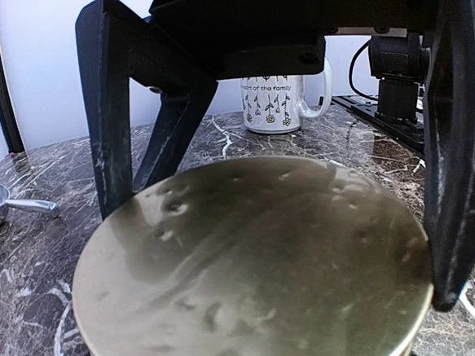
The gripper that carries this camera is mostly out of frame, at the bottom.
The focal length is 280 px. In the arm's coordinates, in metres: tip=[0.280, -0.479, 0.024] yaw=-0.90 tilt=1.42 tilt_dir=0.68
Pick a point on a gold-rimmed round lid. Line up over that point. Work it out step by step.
Gold-rimmed round lid: pixel (251, 273)
Going straight down, the gripper lands at: (247, 345)
Gap right in the image ≈ 0.004 m
Gap up in the image ≈ -0.014 m, after correcting for the viewing angle (in raw pixels, the point is above the landing spot)
Image right, in the arm's axes = (cos(yaw), sin(yaw)) = (cos(-0.90), sin(-0.90)) = (0.622, -0.783)
Image up, in the arm's axes = (-sin(yaw), cos(yaw)) = (0.783, 0.622)
Move = gap right × image right + gap up × image up = 0.004 × (0.622, -0.783) + (-0.014) × (0.783, 0.622) = (-0.008, -0.012) m
Goal = tip + move = (0.280, -0.479) + (-0.008, -0.012) = (0.272, -0.491) m
Distance to move = √((-0.008)² + (-0.012)²) = 0.014 m
Lined up before the move (within 0.02 m)? 0.014 < 0.02, so yes
